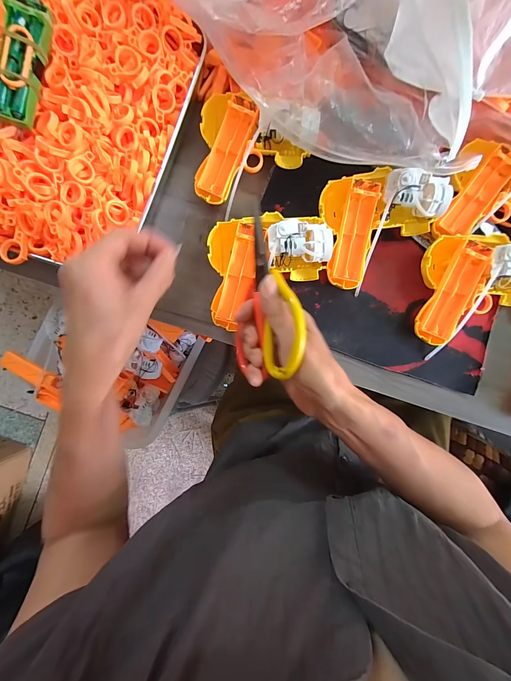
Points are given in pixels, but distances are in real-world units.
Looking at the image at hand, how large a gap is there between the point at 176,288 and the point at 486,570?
38.3 cm

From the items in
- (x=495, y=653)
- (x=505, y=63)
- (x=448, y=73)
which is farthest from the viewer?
(x=505, y=63)

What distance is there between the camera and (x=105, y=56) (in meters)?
0.293

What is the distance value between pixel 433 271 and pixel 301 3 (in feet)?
0.979

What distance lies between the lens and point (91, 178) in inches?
11.39

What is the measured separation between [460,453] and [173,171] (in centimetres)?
71.4

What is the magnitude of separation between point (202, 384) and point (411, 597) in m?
0.510

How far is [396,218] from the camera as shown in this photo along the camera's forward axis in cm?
33.8

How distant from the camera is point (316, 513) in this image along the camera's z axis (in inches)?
10.02

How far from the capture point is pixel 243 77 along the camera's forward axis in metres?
0.312

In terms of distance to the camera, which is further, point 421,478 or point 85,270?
point 421,478

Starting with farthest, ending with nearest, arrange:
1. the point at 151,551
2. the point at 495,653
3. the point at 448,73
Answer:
the point at 448,73 > the point at 151,551 > the point at 495,653

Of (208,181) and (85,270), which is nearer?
(85,270)

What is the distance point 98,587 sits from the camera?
0.175 m

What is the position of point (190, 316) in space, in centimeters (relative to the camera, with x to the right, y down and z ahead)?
(-8.0, -2.9, 34.5)

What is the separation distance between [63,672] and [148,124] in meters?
0.439

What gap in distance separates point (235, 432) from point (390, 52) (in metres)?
0.470

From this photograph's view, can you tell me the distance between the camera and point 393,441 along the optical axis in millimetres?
237

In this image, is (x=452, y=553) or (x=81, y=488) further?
(x=81, y=488)

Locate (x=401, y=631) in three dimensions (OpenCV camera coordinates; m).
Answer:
(0.079, 0.158, 0.152)

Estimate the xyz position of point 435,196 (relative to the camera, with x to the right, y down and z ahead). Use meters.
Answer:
(0.195, -0.156, 0.304)

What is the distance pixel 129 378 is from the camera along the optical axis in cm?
51.2

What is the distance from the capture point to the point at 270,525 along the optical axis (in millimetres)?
239
